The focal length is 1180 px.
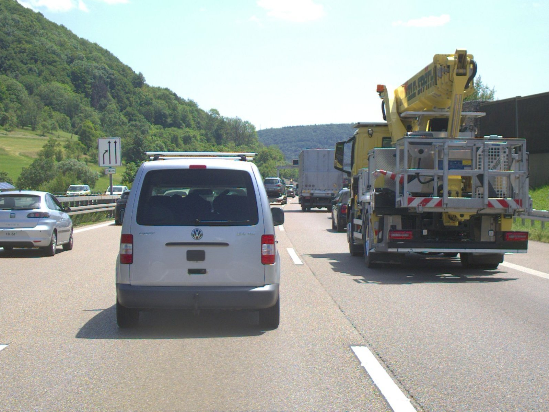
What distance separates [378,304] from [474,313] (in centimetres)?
151

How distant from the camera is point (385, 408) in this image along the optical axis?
8.09 meters

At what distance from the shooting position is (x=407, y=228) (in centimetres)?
2061

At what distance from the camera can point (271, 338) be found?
1182 cm

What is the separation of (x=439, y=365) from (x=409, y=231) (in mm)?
9177

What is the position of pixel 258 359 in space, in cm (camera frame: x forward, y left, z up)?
(1025, 14, -133)

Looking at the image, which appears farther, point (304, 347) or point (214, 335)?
point (214, 335)

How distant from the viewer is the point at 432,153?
19.4 m

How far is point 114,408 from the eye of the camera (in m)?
8.05

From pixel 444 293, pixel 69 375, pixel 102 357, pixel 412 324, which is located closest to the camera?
pixel 69 375

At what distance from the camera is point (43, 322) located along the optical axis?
1308 centimetres

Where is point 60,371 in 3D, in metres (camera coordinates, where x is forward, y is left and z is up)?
(9.67, 1.76, -1.35)

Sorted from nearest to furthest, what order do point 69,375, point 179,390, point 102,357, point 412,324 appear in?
point 179,390 → point 69,375 → point 102,357 → point 412,324

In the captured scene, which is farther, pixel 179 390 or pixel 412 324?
pixel 412 324

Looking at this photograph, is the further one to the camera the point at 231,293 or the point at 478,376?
the point at 231,293

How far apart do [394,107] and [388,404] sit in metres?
18.9

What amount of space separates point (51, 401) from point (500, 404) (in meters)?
3.15

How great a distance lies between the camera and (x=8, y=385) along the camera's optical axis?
29.4 ft

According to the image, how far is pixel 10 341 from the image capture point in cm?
1146

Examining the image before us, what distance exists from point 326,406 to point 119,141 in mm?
57778

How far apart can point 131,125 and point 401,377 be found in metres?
56.7

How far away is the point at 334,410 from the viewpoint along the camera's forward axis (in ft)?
26.3

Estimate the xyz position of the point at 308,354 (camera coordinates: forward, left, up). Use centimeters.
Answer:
(1099, -32, -138)
